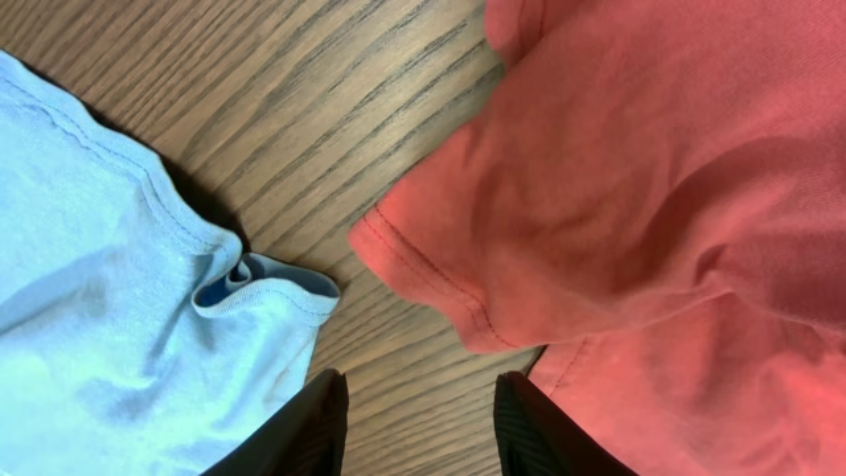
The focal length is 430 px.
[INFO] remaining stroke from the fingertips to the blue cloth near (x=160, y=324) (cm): 8.3
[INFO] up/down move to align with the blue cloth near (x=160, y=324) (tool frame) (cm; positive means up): -4.3
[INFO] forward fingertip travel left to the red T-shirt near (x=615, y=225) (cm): 5.7
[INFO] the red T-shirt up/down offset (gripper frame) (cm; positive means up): +1.7
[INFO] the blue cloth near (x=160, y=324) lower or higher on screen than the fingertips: higher
